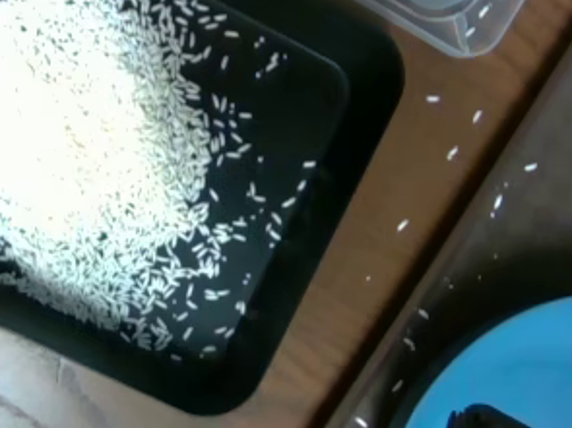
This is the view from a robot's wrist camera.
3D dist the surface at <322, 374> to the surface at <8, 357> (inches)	6.1
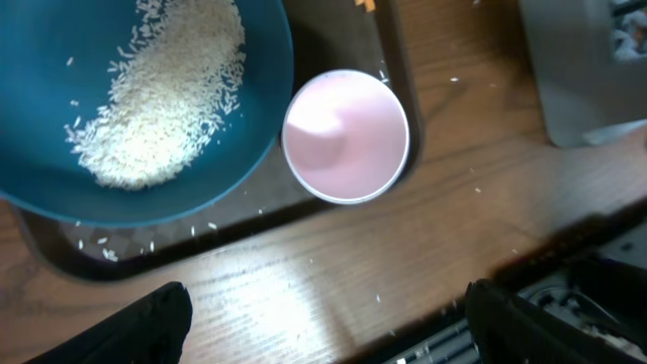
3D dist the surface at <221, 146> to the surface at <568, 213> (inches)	14.4
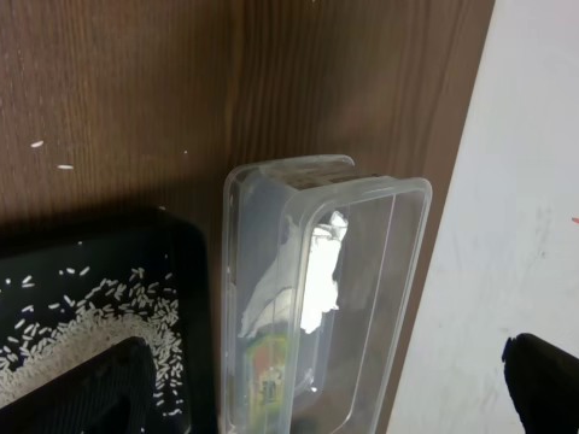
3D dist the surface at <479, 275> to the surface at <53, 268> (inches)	19.3
